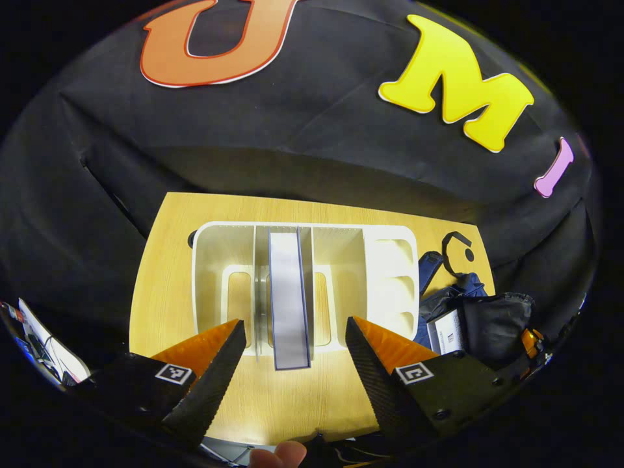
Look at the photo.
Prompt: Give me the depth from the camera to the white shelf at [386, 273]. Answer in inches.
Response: around 11.3 in

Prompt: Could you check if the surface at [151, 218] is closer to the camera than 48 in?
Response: yes

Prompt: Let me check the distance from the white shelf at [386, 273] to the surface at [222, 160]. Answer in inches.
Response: around 16.1 in

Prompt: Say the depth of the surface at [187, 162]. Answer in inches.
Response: around 15.5 in

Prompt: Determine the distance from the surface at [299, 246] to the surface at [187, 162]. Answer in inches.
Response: around 15.5 in

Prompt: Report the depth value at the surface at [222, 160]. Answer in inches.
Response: around 15.5 in

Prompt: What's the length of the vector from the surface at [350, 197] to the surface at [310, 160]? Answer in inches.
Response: around 6.8 in

